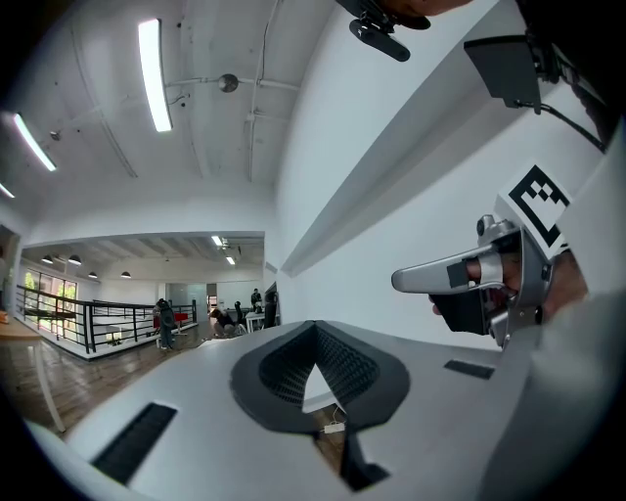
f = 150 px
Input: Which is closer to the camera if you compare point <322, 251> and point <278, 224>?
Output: point <322, 251>
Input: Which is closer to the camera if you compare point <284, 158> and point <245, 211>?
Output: point <284, 158>
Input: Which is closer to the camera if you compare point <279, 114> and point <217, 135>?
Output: point <279, 114>
